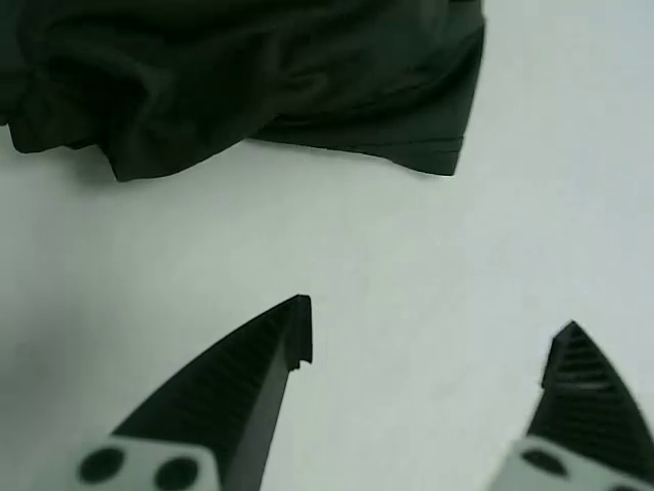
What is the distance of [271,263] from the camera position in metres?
0.220

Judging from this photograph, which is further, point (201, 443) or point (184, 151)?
point (184, 151)

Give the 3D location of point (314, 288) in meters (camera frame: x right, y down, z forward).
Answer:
(-0.011, 0.021, 0.222)

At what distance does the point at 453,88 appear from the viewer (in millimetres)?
231

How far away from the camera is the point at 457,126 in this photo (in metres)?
0.230

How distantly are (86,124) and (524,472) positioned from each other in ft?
0.681

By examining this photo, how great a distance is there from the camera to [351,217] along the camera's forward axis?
226 millimetres

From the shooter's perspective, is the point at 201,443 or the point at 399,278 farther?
the point at 399,278

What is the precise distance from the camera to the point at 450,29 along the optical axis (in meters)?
0.227

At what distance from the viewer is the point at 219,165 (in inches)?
8.66

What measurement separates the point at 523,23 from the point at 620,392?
21.2 centimetres

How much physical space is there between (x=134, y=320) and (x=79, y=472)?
0.151m

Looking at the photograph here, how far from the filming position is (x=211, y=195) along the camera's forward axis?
8.61 inches

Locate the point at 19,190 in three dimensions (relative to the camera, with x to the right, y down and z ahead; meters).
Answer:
(-0.143, -0.025, 0.209)

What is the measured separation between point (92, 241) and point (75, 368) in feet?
0.189

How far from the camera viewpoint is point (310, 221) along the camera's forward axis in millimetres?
223

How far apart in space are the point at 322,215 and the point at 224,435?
0.150 meters

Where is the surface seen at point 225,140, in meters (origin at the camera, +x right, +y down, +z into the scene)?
(-0.051, -0.048, 0.210)

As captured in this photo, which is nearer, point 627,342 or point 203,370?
point 203,370

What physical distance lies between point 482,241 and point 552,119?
7.5 centimetres

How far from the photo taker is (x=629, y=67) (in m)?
0.248
